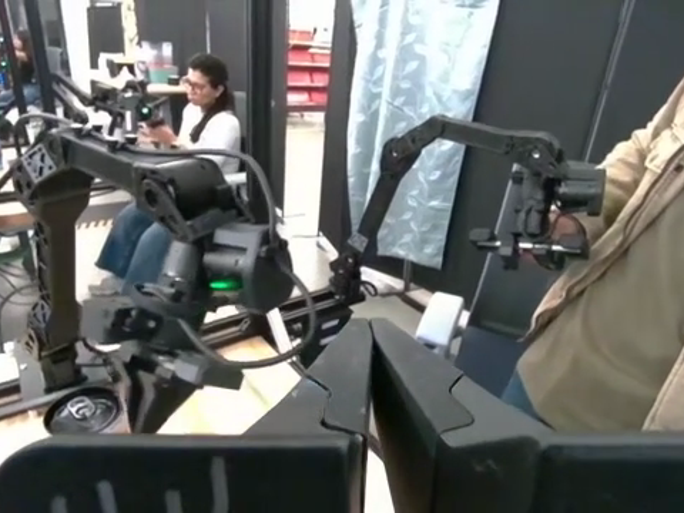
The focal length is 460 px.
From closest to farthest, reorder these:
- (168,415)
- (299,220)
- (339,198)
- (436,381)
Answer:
1. (436,381)
2. (168,415)
3. (339,198)
4. (299,220)

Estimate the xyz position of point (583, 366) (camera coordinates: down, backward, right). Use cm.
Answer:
(14.8, -62.4, 32.4)

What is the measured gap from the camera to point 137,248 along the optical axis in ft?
7.118

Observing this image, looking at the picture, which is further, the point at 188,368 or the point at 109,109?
the point at 109,109

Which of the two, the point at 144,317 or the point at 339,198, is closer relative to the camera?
the point at 144,317

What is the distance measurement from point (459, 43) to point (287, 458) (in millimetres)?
2337

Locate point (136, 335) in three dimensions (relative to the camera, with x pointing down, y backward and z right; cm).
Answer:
(6.9, -39.8, -18.1)

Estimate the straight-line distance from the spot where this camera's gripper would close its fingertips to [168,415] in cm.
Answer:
37.6

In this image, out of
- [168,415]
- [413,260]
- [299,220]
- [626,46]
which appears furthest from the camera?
[299,220]

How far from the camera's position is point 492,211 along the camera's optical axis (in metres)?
2.246

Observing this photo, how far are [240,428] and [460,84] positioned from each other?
6.239 ft

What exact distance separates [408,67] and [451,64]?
0.219 meters

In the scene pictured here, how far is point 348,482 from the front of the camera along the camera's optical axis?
0.036 m

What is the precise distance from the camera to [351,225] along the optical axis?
2.888 m

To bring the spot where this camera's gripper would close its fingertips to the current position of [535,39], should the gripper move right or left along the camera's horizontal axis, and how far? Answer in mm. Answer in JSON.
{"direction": "right", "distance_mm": 787}

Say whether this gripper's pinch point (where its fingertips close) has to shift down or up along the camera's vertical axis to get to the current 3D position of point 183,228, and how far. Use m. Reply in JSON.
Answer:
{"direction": "up", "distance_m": 0.045}

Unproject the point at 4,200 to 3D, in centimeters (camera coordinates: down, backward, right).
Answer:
(-19.5, -154.8, -116.4)

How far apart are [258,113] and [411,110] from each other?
1.698 m

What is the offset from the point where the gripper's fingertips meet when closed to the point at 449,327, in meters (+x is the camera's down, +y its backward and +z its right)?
(0.176, -1.184, 0.291)

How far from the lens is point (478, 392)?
69 mm

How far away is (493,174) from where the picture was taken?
7.200 ft

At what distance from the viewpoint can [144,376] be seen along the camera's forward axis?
0.416 meters

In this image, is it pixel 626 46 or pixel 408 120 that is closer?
pixel 626 46

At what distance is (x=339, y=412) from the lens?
0.206 ft

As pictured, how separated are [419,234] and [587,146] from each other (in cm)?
96.7

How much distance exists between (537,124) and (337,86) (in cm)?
131.5

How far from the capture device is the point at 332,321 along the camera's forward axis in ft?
3.481
